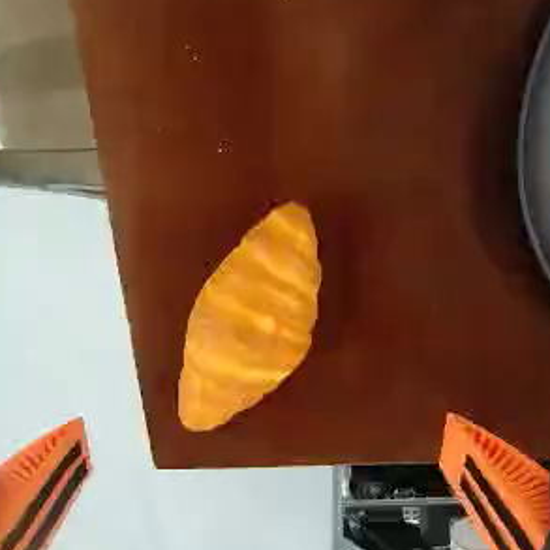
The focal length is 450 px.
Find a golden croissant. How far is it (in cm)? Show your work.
Location: (254, 314)
Edges: (233, 415), (274, 209)
Apparent size = sqrt((274 - 233)^2 + (415 - 209)^2) = 210 px
Physical size: about 12.1 cm
Distance = focal length * physical size / apparent size = 450 * 12.1 / 210 = 25.9 cm
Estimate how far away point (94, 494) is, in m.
1.255
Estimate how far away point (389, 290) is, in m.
0.266
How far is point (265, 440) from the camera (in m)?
0.298
